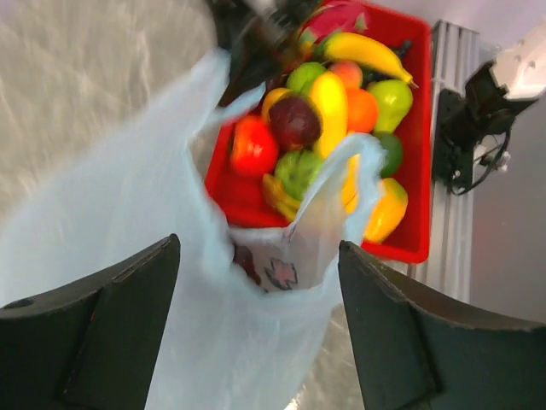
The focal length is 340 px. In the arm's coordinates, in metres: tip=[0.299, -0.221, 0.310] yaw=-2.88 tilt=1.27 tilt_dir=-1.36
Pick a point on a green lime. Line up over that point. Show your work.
Green lime: at (391, 144)
Spot straight below the gripper: (228, 306)
Gap right in the image ~ 0.216 m
Gap up in the image ~ 0.228 m
Image right, in the arm's axes = (cos(yaw), sin(yaw)) = (cos(-2.88), sin(-2.88)) = (-0.966, -0.259)
Image up, in the arm's axes = (-sin(yaw), cos(yaw)) = (0.259, -0.966)
Move = gap right * image right + gap up * image up = 0.216 * (-0.966, -0.259) + 0.228 * (0.259, -0.966) = (-0.150, -0.276) m
New position = tip + move = (0.299, -0.221) + (-0.150, -0.276) = (0.149, -0.497) m
Length of the move = sqrt((-0.150)**2 + (-0.276)**2) = 0.314 m
Lined up before the move (within 0.02 m)? 0.314 >= 0.02, so no
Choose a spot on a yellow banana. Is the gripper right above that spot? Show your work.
Yellow banana: at (355, 47)
Spot straight below the gripper: (228, 306)
Gap right in the image ~ 0.157 m
Gap up in the image ~ 0.363 m
Image right, in the arm's axes = (cos(yaw), sin(yaw)) = (cos(-2.88), sin(-2.88)) = (-0.966, -0.259)
Image up, in the arm's axes = (-sin(yaw), cos(yaw)) = (0.259, -0.966)
Move = gap right * image right + gap up * image up = 0.157 * (-0.966, -0.259) + 0.363 * (0.259, -0.966) = (-0.058, -0.391) m
New position = tip + move = (0.299, -0.221) + (-0.058, -0.391) = (0.241, -0.612) m
Length of the move = sqrt((-0.058)**2 + (-0.391)**2) = 0.395 m
Lined up (within 0.02 m)? 0.395 >= 0.02, so no
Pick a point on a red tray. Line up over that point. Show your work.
Red tray: at (237, 196)
Spot straight below the gripper: (228, 306)
Gap right in the image ~ 0.004 m
Gap up in the image ~ 0.151 m
Image right, in the arm's axes = (cos(yaw), sin(yaw)) = (cos(-2.88), sin(-2.88)) = (-0.966, -0.259)
Image up, in the arm's axes = (-sin(yaw), cos(yaw)) = (0.259, -0.966)
Move = gap right * image right + gap up * image up = 0.004 * (-0.966, -0.259) + 0.151 * (0.259, -0.966) = (0.035, -0.147) m
New position = tip + move = (0.299, -0.221) + (0.035, -0.147) = (0.334, -0.368) m
Length of the move = sqrt(0.035**2 + (-0.147)**2) = 0.151 m
Lined up before the move (within 0.02 m)? 0.151 >= 0.02, so no
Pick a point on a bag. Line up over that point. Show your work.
Bag: at (240, 349)
Spot straight below the gripper: (228, 306)
Gap right in the image ~ 0.018 m
Gap up in the image ~ -0.048 m
Image right, in the arm's axes = (cos(yaw), sin(yaw)) = (cos(-2.88), sin(-2.88)) = (-0.966, -0.259)
Image up, in the arm's axes = (-sin(yaw), cos(yaw)) = (0.259, -0.966)
Move = gap right * image right + gap up * image up = 0.018 * (-0.966, -0.259) + (-0.048) * (0.259, -0.966) = (-0.030, 0.042) m
New position = tip + move = (0.299, -0.221) + (-0.030, 0.042) = (0.269, -0.179) m
Length of the move = sqrt((-0.030)**2 + 0.042**2) = 0.052 m
Lined up before the move (within 0.02 m)? 0.052 >= 0.02, so no
